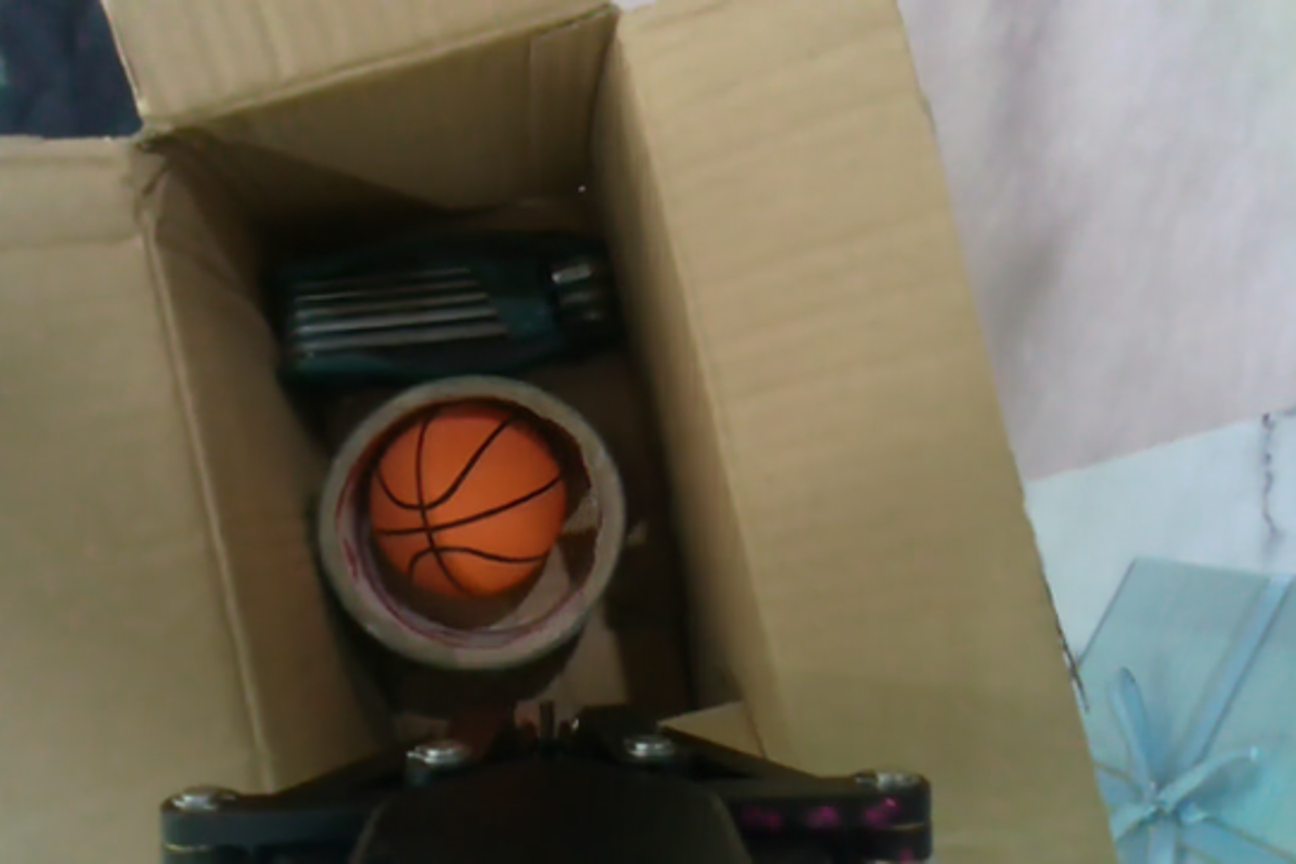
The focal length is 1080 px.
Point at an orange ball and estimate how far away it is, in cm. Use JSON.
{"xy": [466, 500], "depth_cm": 31.4}
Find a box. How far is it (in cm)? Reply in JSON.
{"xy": [109, 464], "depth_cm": 21.9}
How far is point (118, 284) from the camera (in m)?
0.23
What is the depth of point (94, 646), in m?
0.21
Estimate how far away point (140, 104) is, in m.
0.23
